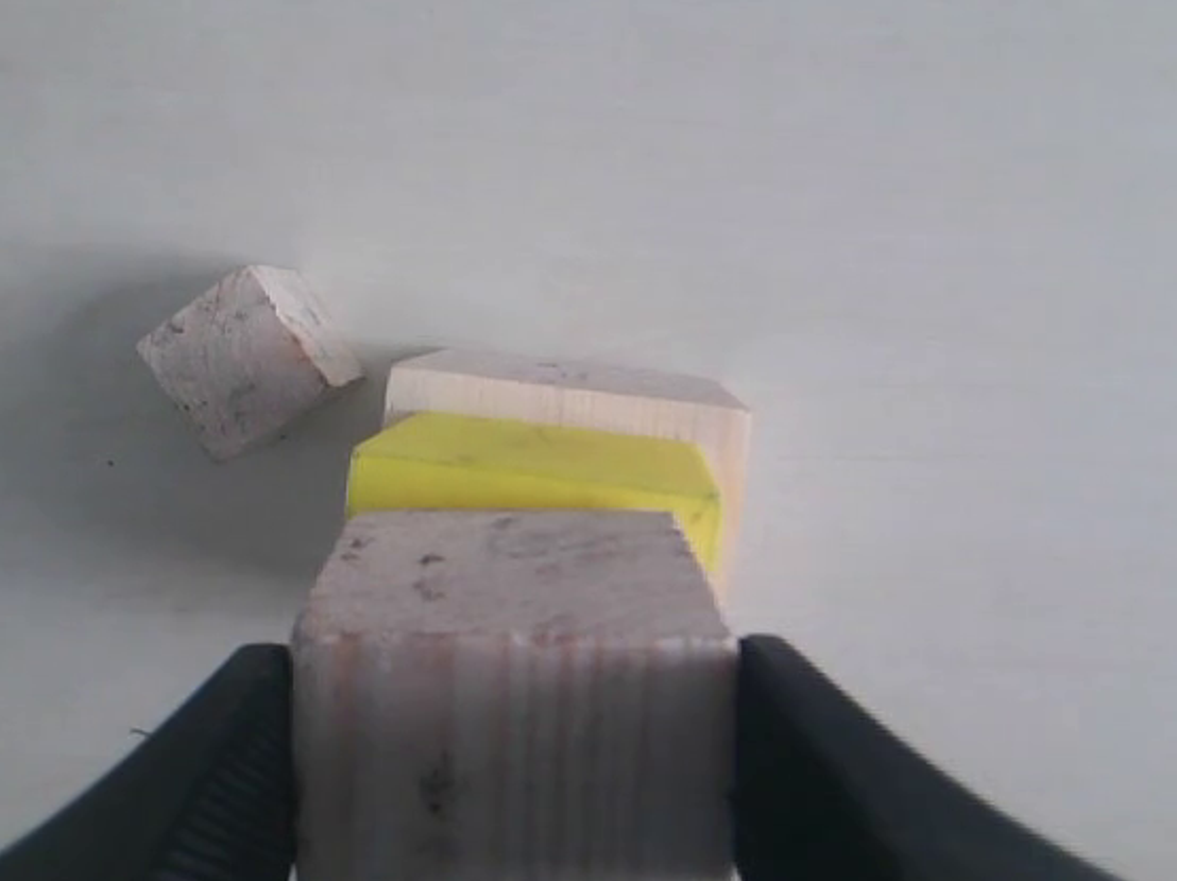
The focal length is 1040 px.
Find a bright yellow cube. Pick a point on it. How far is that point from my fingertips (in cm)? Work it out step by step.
Where the fingertips would meet: pixel (511, 723), depth ≈ 12.0 cm
Bright yellow cube: pixel (442, 459), depth ≈ 17.2 cm
Ahead = object depth - fingertip depth = 17.2 - 12.0 = 5.2 cm
Right of the fingertips ≈ -1.1 cm
Down from the fingertips ≈ -2.9 cm
Straight-line distance = sqrt(ahead^2 + right^2 + down^2) = sqrt(5.2^2 + (-1.1)^2 + (-2.9)^2) = 6.1 cm
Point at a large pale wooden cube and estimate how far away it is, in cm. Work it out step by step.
Pixel: (513, 676)
Edge pixels: (296, 745), (729, 745)
Span in the image = 729 - 296 = 433 px
True span ≈ 4.3 cm
Distance = focal length * true span / span in the image = 1040 * 4.3 / 433 = 10.3 cm
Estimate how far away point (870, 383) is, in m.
0.291
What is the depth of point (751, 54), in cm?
28.5
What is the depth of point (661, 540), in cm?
13.4
